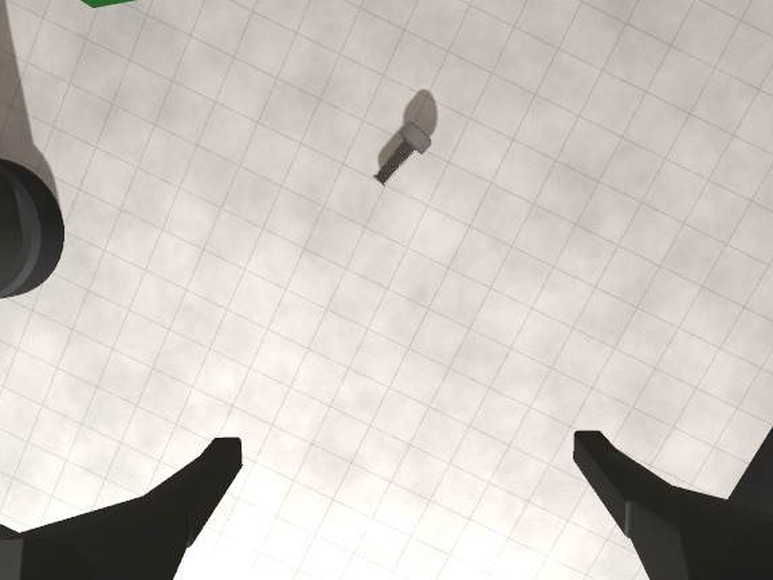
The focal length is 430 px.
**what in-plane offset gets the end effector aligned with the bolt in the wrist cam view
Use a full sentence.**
To face the bolt head-on, the hand should translate 0.1 centimeters to the left and 10.2 centimeters up.

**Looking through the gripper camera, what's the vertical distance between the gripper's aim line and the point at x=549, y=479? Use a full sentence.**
In the wrist view, the vertical jog that puts the tool tip in line with the point at x=549, y=479 is 10.9 centimeters down.

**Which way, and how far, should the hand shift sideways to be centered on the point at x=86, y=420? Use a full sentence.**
The sideways correction needed to align the end effector with the point at x=86, y=420 is 21.5 centimeters to the left.

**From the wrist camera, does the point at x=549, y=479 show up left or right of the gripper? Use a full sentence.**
Compared with the jaws, the point at x=549, y=479 is off to the right.

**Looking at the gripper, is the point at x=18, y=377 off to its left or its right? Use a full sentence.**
From the hand's current position, the point at x=18, y=377 is to the left.

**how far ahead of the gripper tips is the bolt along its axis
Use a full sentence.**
The approach-axis offset between the TCP and the bolt is 14.2 centimeters.

